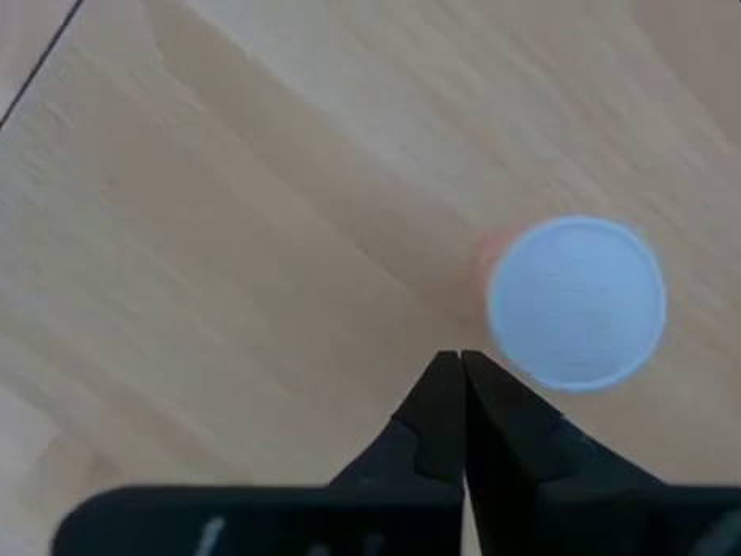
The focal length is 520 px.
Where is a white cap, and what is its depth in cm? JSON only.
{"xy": [575, 282], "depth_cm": 7.7}
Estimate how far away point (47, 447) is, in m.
0.196
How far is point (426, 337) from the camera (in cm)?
13.9
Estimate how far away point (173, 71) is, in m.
0.135
